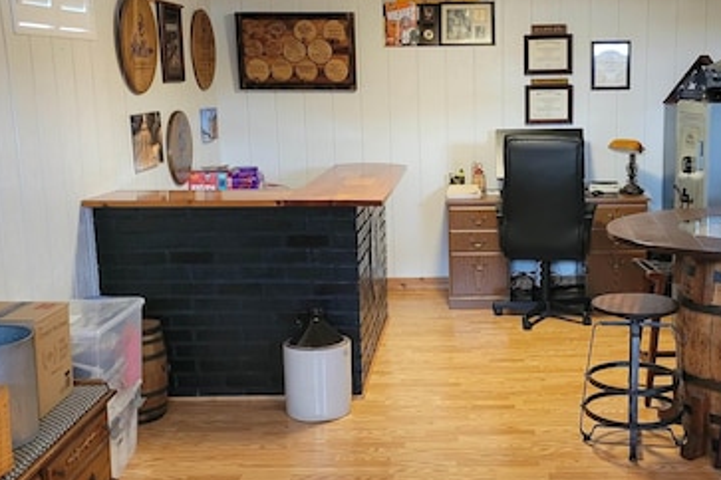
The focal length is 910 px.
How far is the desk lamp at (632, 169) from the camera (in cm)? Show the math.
Edge pixels: (626, 138), (626, 194)
Actual span ≈ 38.8 cm
Apparent span = 194 - 138 = 56 px
Depth = focal length · actual span / apparent span = 910 · 38.8 / 56 = 630.5 cm
